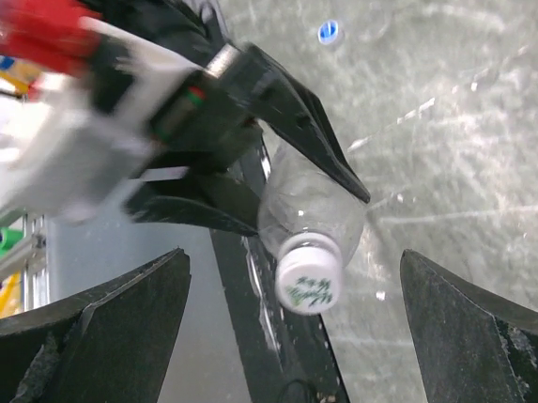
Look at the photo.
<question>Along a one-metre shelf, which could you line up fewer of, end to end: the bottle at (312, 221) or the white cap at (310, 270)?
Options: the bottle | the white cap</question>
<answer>the bottle</answer>
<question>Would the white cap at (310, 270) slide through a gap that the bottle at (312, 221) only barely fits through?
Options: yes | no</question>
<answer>yes</answer>
